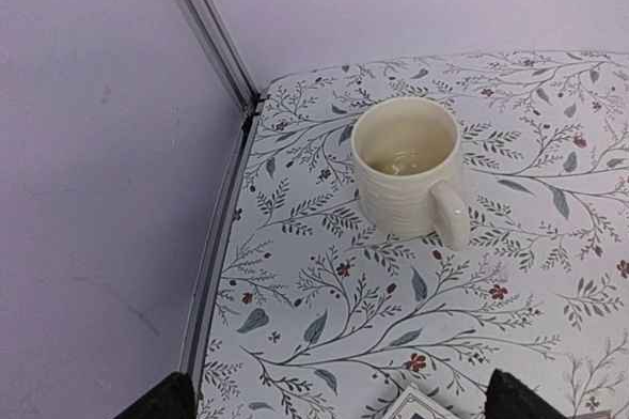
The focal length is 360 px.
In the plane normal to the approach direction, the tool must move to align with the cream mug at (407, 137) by 6.4 cm right and 0.7 cm up.
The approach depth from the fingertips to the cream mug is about 27.1 cm.
